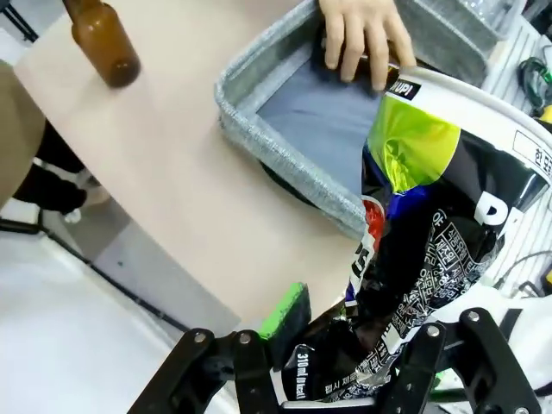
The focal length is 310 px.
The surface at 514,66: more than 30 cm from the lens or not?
yes
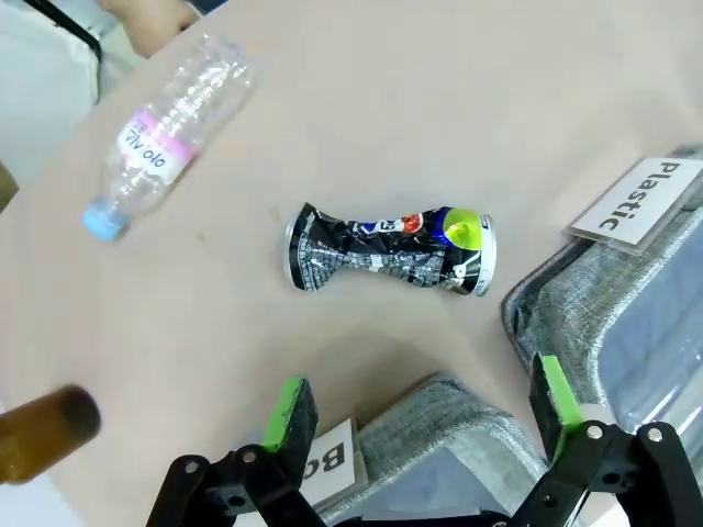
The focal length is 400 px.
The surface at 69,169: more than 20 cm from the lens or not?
yes
